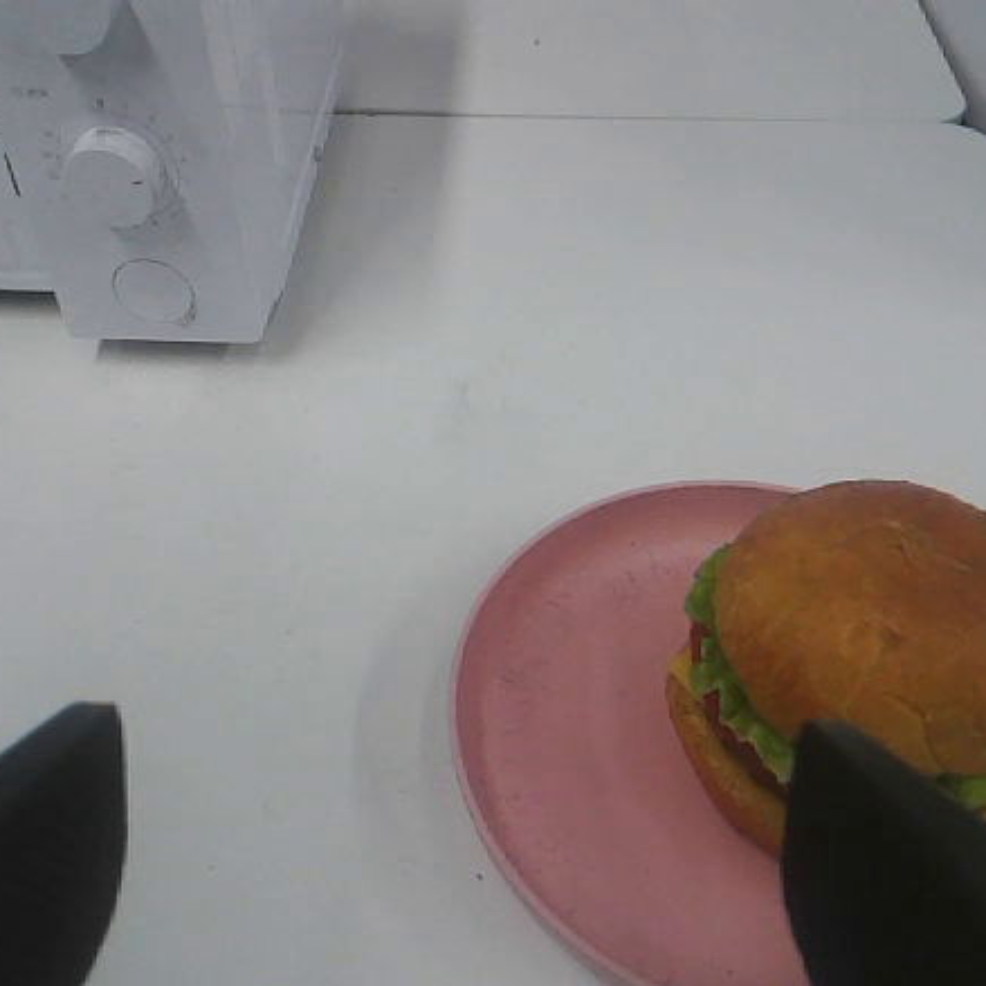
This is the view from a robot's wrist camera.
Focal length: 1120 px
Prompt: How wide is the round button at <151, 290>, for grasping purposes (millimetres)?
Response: roughly 33 millimetres

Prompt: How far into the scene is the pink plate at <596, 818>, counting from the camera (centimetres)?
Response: 35.7 centimetres.

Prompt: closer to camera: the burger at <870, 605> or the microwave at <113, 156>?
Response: That would be the burger.

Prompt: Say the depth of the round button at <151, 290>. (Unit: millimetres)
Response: Approximately 477 millimetres.

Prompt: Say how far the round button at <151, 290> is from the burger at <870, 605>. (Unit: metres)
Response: That's roughly 0.322 metres.

